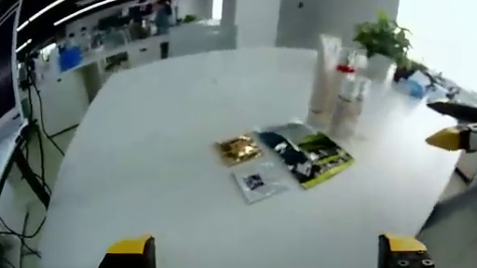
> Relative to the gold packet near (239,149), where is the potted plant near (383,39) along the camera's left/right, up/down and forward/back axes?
654 mm to the right, then 575 mm up, then 410 mm forward
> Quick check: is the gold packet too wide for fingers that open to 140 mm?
no
